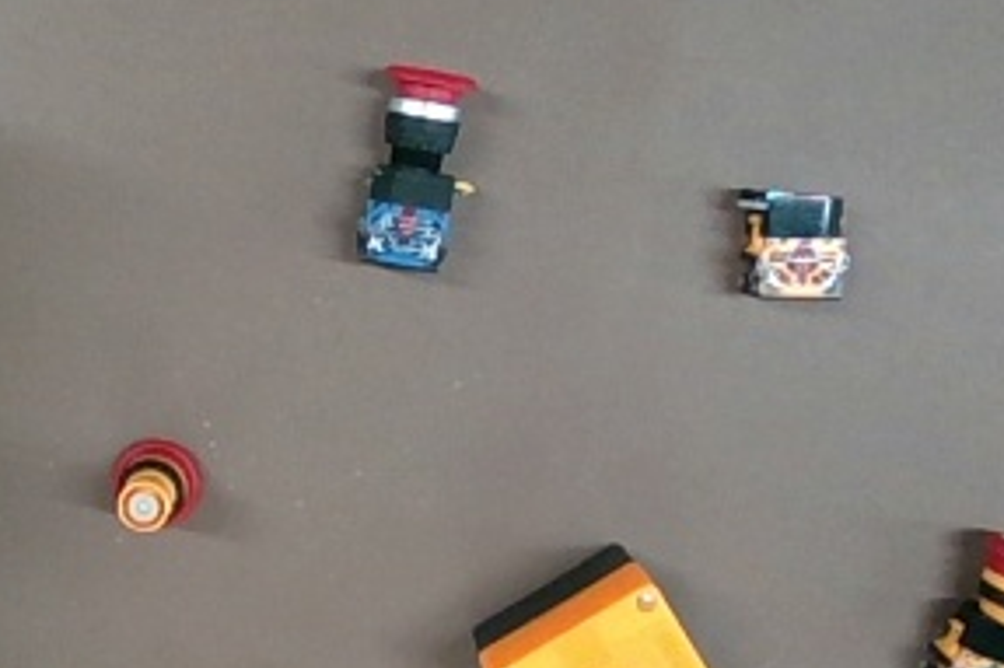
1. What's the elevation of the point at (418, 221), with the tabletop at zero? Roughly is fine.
3cm.
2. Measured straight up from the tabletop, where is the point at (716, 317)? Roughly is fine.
0cm.
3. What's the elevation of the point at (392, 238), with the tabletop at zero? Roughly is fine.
3cm.
